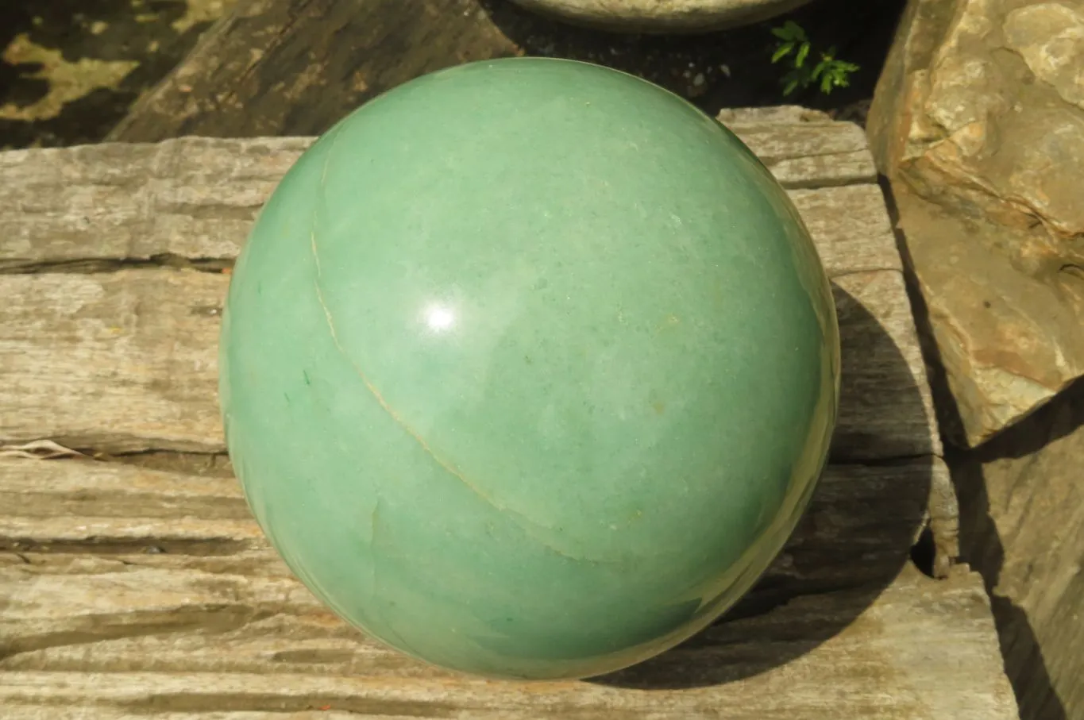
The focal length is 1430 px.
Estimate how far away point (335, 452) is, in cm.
30.1
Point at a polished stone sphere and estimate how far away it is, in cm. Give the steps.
Pixel: (528, 367)
Edge pixels: (489, 63), (567, 675)
Size in pixels = sqrt((567 - 489)^2 + (675 - 63)^2) = 617 px
Physical size: about 13.0 cm
Distance = focal length * physical size / size in pixels = 1430 * 13.0 / 617 = 30.1 cm
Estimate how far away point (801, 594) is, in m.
0.397
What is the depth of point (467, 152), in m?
0.305
